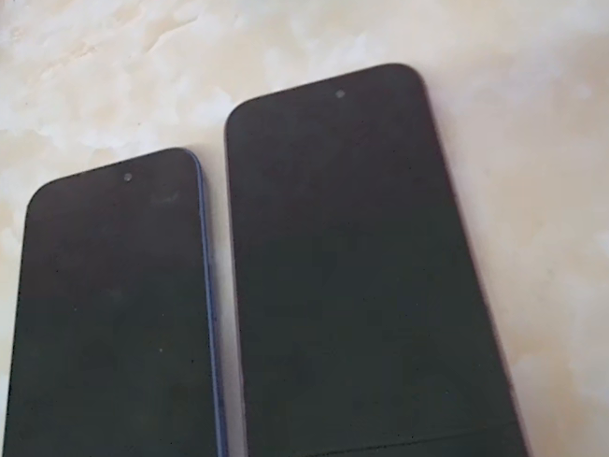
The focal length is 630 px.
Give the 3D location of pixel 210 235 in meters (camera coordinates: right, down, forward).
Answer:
(-0.033, 0.002, 0.214)

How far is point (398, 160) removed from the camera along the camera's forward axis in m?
0.21

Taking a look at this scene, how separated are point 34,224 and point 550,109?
184mm

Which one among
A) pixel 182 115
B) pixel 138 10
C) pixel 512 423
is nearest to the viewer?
pixel 512 423

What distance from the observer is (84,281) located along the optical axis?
209 mm

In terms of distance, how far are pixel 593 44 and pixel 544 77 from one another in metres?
0.02

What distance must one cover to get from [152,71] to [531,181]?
0.500 ft

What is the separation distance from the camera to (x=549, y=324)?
0.19 meters

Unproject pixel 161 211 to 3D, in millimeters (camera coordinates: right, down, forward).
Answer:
(-51, -6, 216)

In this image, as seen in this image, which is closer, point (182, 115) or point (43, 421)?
point (43, 421)

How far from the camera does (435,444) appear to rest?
173 millimetres

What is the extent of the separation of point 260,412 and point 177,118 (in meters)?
0.12

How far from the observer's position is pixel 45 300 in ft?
0.68

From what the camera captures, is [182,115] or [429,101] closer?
[429,101]

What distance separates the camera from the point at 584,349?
185 millimetres

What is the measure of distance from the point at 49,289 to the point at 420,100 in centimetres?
14.1

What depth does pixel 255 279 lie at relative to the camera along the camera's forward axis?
0.656 feet

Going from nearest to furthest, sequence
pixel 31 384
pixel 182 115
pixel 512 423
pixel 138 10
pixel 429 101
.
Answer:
pixel 512 423
pixel 31 384
pixel 429 101
pixel 182 115
pixel 138 10

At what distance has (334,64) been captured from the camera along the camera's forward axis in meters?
0.24

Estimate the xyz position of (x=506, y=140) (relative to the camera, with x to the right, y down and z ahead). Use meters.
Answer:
(0.063, -0.028, 0.217)

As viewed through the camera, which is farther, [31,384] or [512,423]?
[31,384]

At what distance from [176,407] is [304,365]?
4.0 cm

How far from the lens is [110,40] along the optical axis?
27.6 cm
